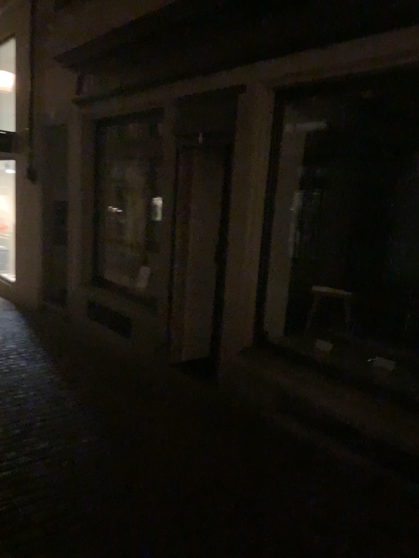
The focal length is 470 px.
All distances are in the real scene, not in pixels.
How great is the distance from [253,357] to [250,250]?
0.84 meters

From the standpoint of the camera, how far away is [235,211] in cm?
367

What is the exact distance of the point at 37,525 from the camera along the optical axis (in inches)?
90.0

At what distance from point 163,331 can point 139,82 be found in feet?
8.24

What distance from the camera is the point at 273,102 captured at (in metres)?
3.50

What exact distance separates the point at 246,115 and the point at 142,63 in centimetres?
168

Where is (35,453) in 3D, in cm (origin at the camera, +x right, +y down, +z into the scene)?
(-111, 115, 297)

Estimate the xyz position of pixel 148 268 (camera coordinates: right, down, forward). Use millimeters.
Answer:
(-618, -49, 4770)

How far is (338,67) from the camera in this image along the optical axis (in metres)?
2.90

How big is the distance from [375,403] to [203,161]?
8.85 ft

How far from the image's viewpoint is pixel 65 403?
373 cm

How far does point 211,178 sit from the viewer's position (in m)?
4.57

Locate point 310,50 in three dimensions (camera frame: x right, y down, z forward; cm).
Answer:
(66, -146, 304)

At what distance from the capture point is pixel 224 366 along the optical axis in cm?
386

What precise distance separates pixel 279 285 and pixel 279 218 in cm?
58

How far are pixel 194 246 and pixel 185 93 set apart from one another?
1.42 metres

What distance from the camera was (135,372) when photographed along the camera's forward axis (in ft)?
14.7

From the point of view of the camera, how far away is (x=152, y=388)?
161 inches
